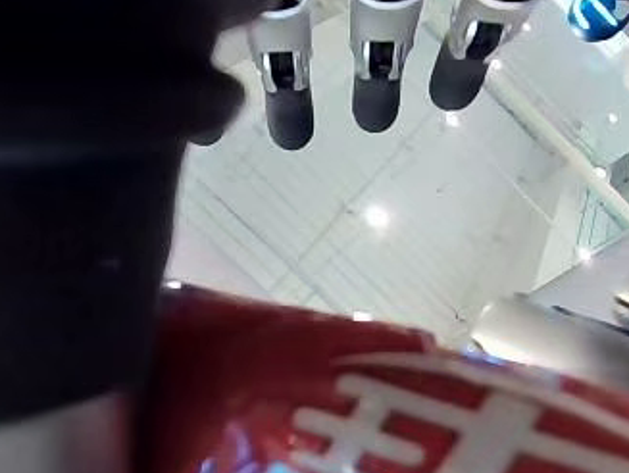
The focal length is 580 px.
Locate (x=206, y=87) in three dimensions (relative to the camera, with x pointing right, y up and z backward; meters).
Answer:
(-0.011, 0.016, -0.062)

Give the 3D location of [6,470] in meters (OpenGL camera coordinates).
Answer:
(-0.035, -0.026, -0.064)

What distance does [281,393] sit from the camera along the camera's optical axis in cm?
9.1

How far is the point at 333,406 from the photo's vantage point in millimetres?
88

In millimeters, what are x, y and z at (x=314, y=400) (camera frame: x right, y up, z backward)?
(0, -26, -89)

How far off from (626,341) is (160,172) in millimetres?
109

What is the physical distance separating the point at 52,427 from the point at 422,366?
5.4 cm

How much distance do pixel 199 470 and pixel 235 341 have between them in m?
0.022

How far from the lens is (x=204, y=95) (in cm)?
6.2

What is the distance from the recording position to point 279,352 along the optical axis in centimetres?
9.8

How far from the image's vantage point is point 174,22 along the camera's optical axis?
5.9 centimetres

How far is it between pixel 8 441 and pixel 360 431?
46 millimetres

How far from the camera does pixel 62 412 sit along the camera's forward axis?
0.066 m

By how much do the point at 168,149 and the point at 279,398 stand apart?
1.80 inches

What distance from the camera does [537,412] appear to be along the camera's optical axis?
0.080 meters

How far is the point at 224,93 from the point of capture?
0.065 m

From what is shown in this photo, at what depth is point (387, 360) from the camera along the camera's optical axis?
0.093 m

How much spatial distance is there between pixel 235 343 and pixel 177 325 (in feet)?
0.045
